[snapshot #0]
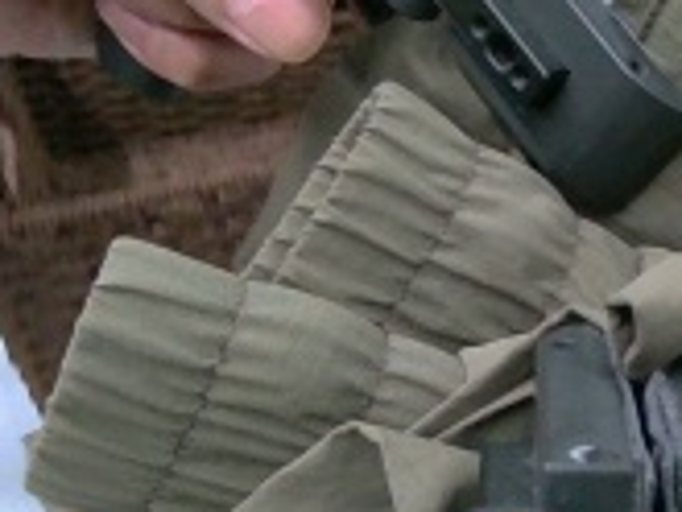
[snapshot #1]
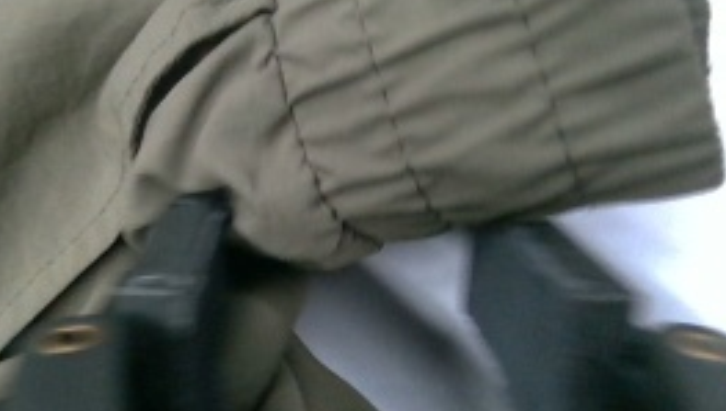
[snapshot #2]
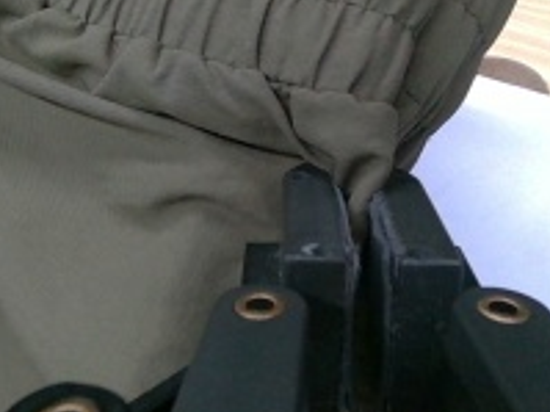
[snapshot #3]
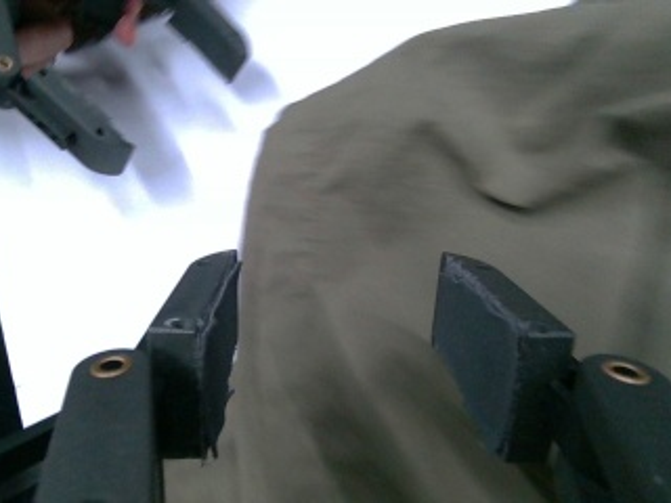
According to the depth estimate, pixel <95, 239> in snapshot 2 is 0.11 m from the camera.
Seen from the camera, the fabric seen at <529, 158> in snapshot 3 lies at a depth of 0.20 m.
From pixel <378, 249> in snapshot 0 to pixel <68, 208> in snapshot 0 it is 0.24 m.
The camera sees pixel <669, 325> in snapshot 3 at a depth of 0.17 m.
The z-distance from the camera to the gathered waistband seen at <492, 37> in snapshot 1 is 0.07 m.
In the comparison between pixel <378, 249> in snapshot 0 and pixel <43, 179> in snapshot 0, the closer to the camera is pixel <378, 249> in snapshot 0.
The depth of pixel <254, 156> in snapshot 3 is 0.23 m.
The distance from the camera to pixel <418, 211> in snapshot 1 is 0.08 m.
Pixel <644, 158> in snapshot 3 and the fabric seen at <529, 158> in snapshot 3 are 0.05 m apart.
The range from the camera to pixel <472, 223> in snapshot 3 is 0.19 m.
